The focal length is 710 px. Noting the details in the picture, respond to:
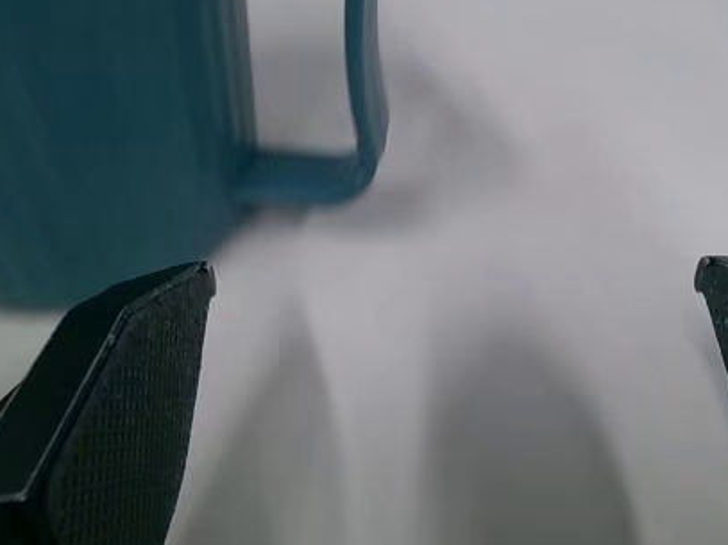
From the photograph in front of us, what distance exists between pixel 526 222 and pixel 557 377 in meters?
0.044

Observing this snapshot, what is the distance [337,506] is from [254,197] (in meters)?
0.066

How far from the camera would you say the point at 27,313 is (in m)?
0.133

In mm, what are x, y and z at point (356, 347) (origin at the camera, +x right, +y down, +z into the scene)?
(-1, 14, 132)

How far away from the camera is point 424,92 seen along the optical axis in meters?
0.195

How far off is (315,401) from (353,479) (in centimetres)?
1.6

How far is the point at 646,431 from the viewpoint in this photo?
116 millimetres

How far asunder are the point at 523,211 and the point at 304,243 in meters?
0.050

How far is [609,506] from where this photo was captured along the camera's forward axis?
10.7 cm

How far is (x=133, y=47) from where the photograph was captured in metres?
0.105

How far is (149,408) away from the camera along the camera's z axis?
0.253ft

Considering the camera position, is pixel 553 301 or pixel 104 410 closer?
pixel 104 410

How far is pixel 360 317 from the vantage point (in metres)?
0.136

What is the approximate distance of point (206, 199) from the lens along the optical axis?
0.138 m

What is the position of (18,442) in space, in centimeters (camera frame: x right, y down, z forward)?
(-2.9, 1.4, 6.1)

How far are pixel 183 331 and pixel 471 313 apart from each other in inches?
2.52

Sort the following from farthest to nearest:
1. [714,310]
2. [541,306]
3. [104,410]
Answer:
[541,306] > [714,310] > [104,410]

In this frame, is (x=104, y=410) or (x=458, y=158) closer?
(x=104, y=410)

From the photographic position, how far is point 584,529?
0.105 m

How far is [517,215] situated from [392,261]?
3.3 centimetres

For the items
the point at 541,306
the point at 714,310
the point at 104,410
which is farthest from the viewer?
the point at 541,306

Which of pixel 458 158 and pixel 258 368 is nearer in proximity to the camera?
pixel 258 368

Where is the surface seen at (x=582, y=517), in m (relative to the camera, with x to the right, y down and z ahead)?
(0.033, 0.037, 0.106)
